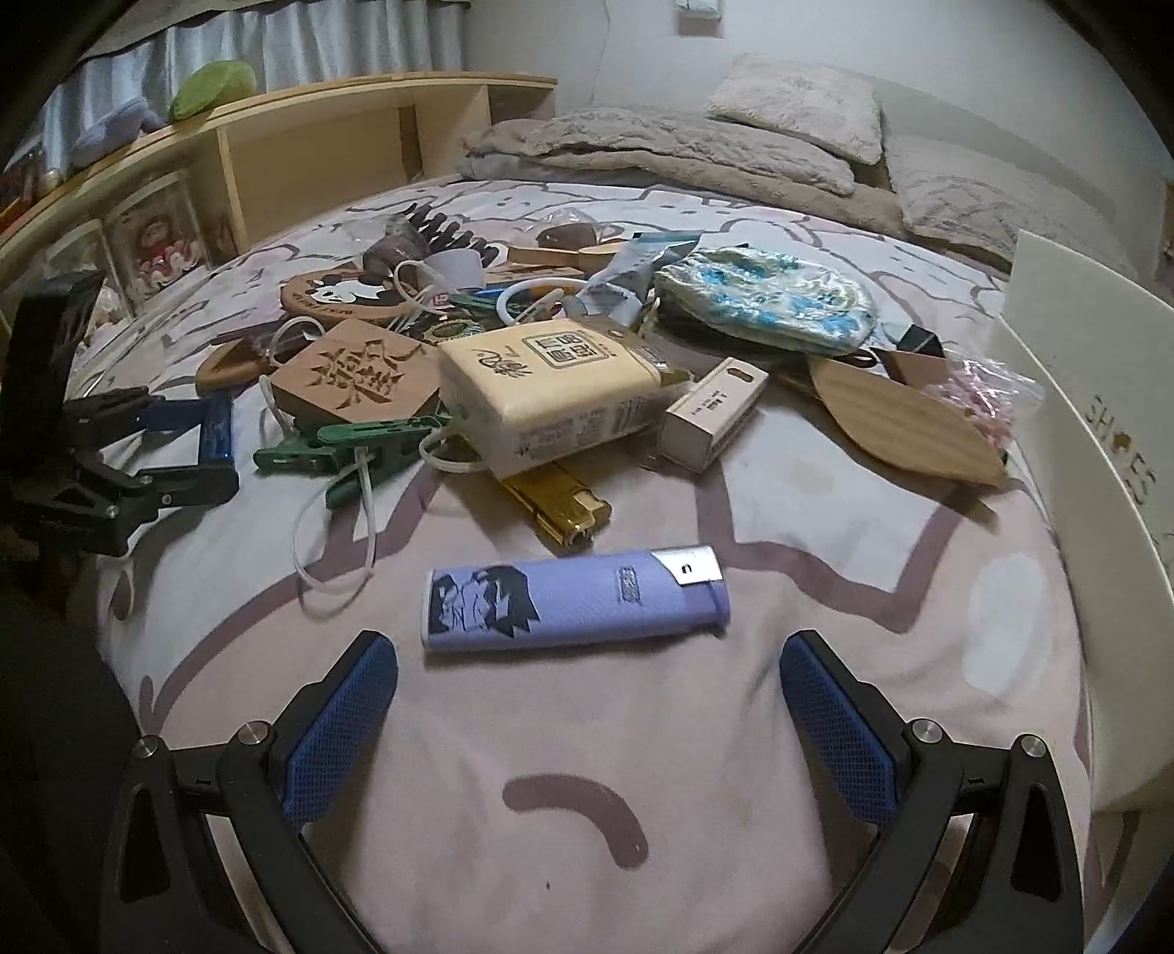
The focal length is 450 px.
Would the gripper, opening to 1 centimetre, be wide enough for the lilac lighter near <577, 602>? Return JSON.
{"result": false}
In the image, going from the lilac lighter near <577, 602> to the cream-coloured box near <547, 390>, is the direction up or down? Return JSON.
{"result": "up"}
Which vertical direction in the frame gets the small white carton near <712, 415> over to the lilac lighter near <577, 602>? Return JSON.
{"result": "down"}
